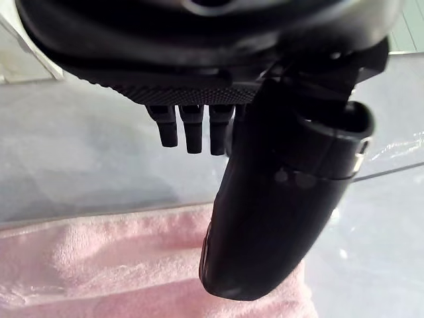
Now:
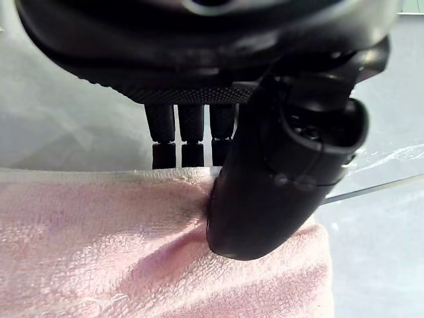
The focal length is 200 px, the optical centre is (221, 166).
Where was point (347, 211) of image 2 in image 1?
hidden
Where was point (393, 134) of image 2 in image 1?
hidden
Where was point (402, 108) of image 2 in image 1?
hidden
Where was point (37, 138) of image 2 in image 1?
[79, 142]
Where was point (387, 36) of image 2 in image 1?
on the gripper
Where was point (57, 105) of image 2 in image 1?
[94, 120]
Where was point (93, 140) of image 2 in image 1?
[117, 143]
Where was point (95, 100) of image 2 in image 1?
[119, 117]
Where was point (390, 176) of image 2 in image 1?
hidden
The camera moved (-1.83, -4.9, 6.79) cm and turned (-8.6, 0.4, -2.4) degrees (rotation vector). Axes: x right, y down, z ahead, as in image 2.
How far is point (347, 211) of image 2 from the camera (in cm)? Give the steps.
Match in image 1: hidden, so can't triangulate
Estimated depth ≈ 22.8 cm
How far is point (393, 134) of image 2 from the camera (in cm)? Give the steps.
Match in image 1: hidden, so can't triangulate
Estimated depth ≈ 24.8 cm
